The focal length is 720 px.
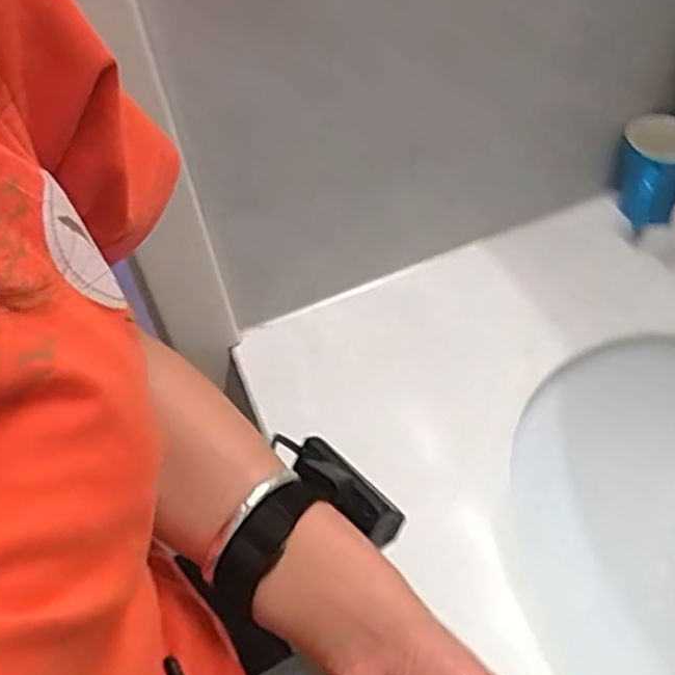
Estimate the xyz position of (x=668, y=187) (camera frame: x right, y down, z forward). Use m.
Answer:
(0.350, -0.156, 0.708)

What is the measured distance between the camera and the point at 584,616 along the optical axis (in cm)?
66.6

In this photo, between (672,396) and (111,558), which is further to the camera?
(672,396)

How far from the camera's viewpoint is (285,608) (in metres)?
0.363

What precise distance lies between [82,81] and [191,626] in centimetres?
26.7

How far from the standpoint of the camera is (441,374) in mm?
723

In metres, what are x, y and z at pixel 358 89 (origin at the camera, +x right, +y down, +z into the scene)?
(0.018, -0.217, 0.613)

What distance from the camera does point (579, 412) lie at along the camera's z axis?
691mm

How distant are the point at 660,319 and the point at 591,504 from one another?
191 mm

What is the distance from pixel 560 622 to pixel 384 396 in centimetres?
25.7

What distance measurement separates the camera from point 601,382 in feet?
2.266

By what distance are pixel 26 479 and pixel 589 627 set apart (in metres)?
0.598

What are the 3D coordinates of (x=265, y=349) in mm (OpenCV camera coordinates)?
(-66, 9, 724)

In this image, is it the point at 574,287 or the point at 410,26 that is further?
the point at 574,287

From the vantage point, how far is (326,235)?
0.713 meters

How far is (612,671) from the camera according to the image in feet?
2.146

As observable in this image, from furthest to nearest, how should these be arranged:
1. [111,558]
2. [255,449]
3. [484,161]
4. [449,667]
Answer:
1. [484,161]
2. [255,449]
3. [449,667]
4. [111,558]

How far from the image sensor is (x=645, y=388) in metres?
0.685

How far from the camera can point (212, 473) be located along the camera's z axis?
37.6 centimetres

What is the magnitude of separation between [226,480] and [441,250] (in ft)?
1.464

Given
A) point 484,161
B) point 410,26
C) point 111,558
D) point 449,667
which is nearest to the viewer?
point 111,558

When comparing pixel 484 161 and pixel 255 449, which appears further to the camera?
pixel 484 161

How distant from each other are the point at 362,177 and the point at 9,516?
0.541m
